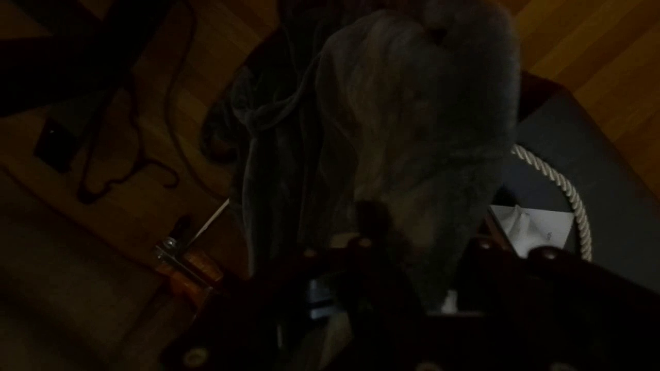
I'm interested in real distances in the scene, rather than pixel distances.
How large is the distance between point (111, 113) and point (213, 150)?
0.906 ft

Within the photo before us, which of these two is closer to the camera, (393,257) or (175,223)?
(393,257)

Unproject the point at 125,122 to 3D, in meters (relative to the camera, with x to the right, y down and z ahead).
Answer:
(-0.535, -0.166, 0.973)

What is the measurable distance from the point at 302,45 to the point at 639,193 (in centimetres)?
59.8

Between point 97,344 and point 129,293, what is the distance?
6.75 inches

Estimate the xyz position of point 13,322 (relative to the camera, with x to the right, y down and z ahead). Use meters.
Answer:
(-0.683, 0.290, 0.810)

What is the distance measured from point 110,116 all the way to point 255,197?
22.92 inches

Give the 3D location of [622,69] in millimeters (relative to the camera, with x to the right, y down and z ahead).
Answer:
(671, -272, 881)

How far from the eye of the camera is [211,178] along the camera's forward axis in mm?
1015

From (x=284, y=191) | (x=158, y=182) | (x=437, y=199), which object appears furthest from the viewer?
(x=158, y=182)

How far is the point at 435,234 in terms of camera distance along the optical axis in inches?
5.29

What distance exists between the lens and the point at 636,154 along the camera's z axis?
0.96 m

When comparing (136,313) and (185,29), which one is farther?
(136,313)

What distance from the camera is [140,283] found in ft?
3.63

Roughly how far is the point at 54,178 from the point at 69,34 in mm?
459

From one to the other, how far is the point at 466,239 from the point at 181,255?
1006mm

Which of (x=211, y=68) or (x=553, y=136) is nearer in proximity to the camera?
(x=553, y=136)

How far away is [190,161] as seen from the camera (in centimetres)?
100.1

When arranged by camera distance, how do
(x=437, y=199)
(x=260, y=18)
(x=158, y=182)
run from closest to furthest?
1. (x=437, y=199)
2. (x=260, y=18)
3. (x=158, y=182)

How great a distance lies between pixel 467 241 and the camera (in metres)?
0.13

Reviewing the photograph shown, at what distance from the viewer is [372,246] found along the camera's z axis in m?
0.12

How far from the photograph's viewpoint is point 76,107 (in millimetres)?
855

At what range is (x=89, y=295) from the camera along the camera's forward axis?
0.97m
